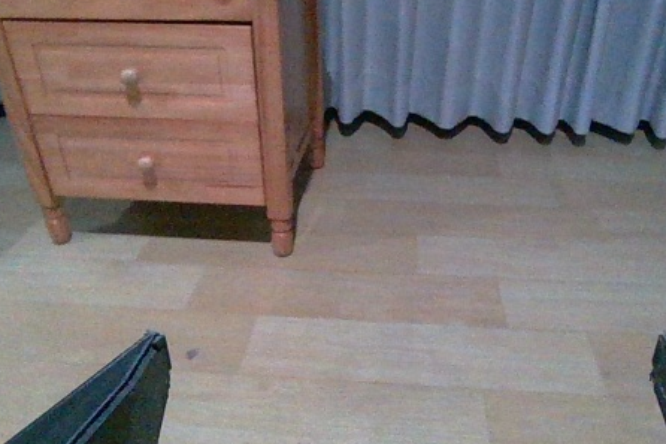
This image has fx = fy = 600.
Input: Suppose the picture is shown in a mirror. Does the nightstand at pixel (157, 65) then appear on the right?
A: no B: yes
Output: B
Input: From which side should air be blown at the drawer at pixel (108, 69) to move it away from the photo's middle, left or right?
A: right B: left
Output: A
